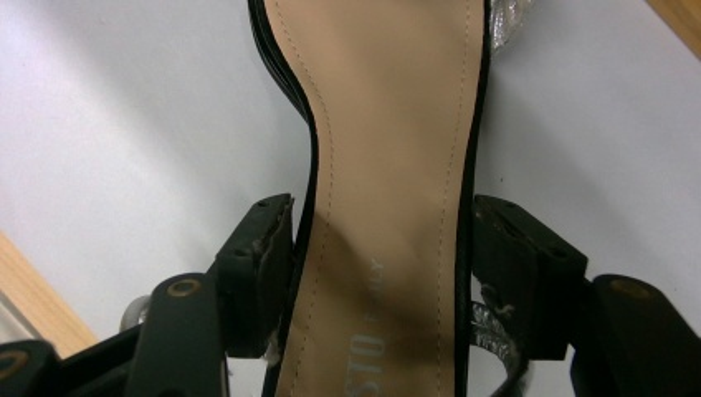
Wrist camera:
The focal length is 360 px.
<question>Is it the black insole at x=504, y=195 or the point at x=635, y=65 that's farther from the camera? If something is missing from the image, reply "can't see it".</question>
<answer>can't see it</answer>
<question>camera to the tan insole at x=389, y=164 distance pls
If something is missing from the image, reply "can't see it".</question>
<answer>Approx. 0.094m</answer>
